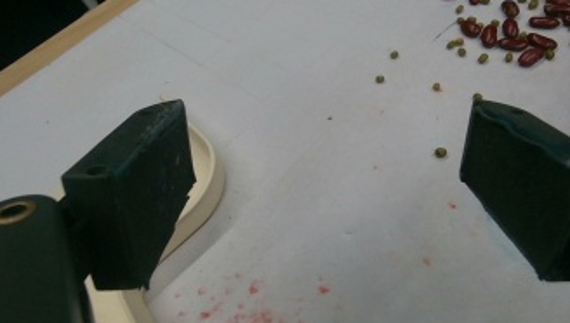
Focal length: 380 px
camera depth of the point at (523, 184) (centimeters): 8.1
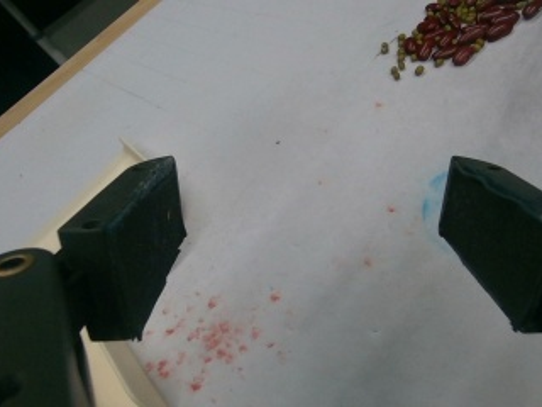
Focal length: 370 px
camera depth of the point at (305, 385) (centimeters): 14.7
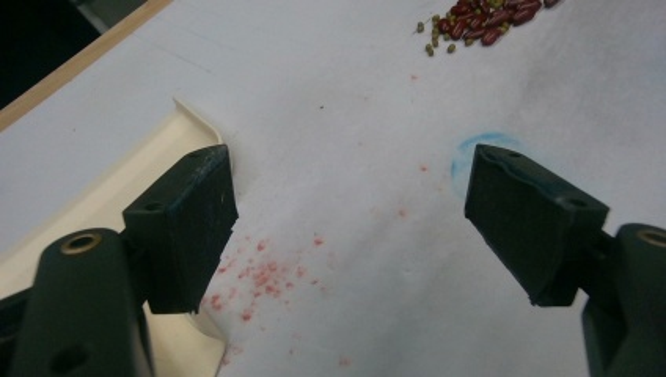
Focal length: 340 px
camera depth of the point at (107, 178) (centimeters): 24.7
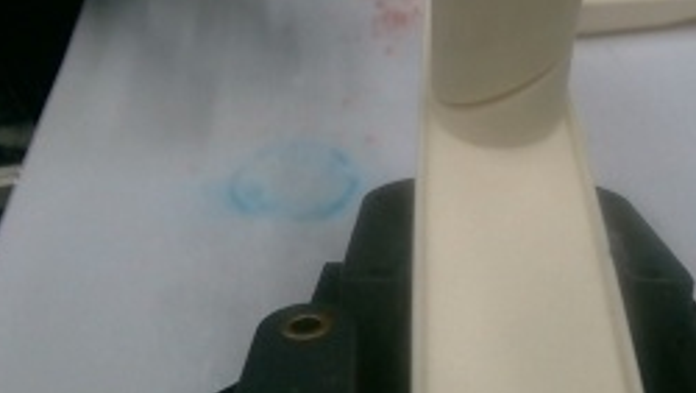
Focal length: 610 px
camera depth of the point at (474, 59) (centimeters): 9.0
